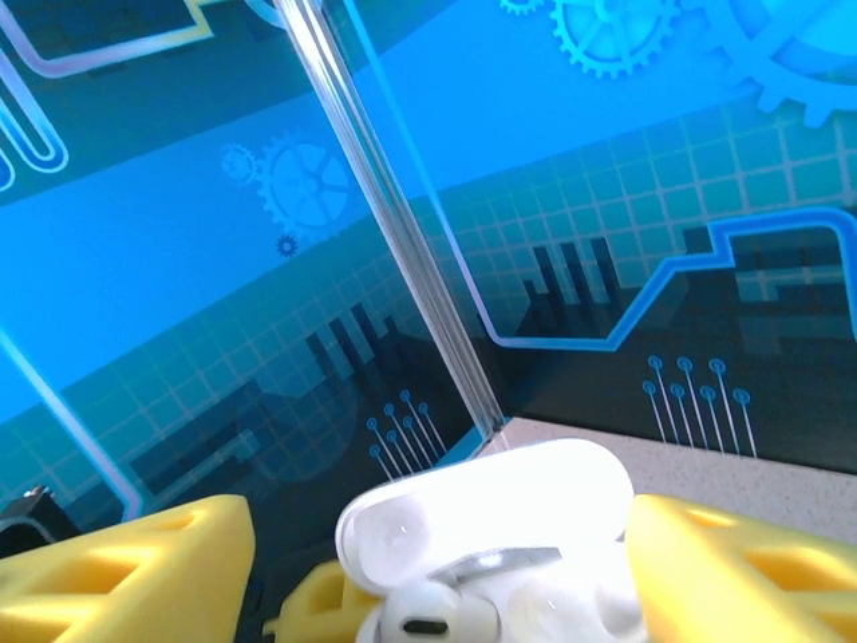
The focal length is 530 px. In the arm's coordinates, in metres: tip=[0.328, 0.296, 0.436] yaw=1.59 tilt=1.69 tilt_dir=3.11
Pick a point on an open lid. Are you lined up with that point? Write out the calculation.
Open lid: pixel (497, 501)
Where the gripper would land if it went straight down: (476, 595)
Gap right in the image ≈ 0.009 m
Gap up in the image ≈ 0.009 m
Image right, in the arm's axes = (cos(yaw), sin(yaw)) = (cos(1.59), sin(1.59)) = (-0.019, 1.000)
Image up, in the arm's axes = (-sin(yaw), cos(yaw)) = (-1.000, -0.019)
Move = gap right × image right + gap up × image up = 0.009 × (-0.019, 1.000) + 0.009 × (-1.000, -0.019) = (-0.009, 0.009) m
Target = tip + move = (0.328, 0.296) + (-0.009, 0.009) = (0.319, 0.305) m
Length of the move = √((-0.009)² + 0.009²) = 0.013 m
Lined up (within 0.02 m)? 0.013 < 0.02, so yes
